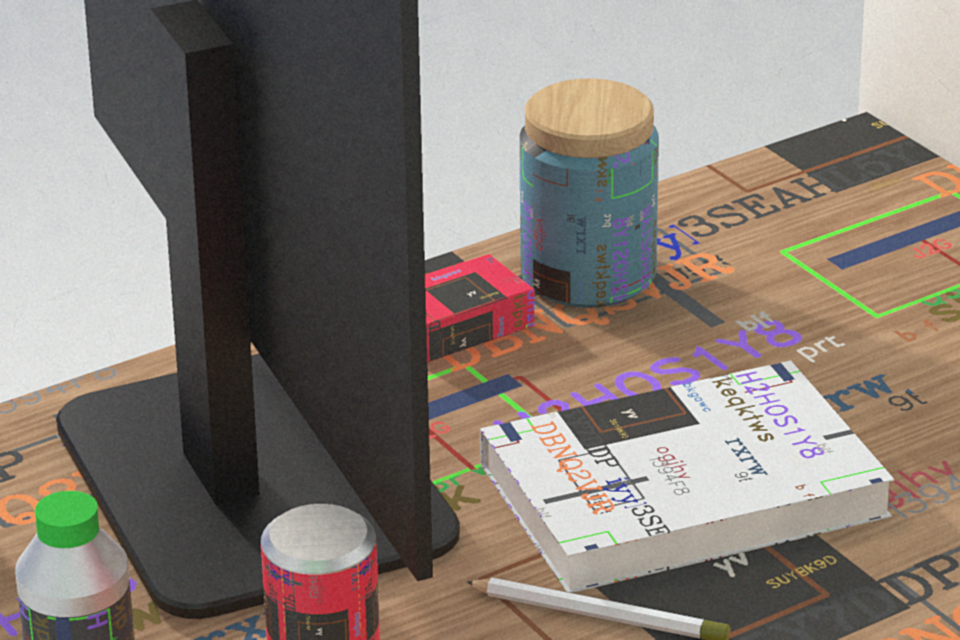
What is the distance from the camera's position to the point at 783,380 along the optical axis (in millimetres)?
1768

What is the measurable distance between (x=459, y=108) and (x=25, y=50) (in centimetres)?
58.4

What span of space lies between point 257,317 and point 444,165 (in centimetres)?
216.3

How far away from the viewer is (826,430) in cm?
172.4

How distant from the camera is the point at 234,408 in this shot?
5.480ft

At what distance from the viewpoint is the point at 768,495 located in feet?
5.487

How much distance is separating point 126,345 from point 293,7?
2020 millimetres

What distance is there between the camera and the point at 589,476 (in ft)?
5.544

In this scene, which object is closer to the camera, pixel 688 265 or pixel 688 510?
pixel 688 510

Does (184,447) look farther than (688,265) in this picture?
No

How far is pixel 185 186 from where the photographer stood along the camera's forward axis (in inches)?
63.37

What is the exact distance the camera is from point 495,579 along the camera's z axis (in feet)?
5.374

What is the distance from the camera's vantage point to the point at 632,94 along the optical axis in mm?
1865

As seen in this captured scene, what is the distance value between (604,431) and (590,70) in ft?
7.556

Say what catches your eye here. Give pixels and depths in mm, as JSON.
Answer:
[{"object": "monitor", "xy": [272, 272], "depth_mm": 1592}, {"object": "jar", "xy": [588, 192], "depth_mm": 1836}]

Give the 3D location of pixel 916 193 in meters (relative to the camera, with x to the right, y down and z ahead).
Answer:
(0.275, -0.080, 1.997)

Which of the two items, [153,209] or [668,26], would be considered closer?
[153,209]

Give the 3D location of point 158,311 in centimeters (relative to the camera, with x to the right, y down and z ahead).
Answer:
(-35.6, -0.9, 351.3)
